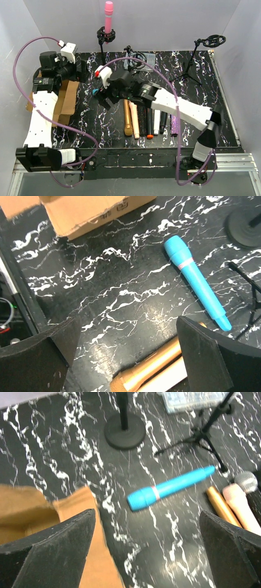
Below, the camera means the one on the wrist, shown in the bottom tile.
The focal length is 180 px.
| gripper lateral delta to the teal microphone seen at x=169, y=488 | right by 50 mm |
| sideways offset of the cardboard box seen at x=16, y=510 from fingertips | left by 210 mm |
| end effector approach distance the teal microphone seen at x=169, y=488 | 191 mm |
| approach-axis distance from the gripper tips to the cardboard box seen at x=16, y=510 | 73 mm |
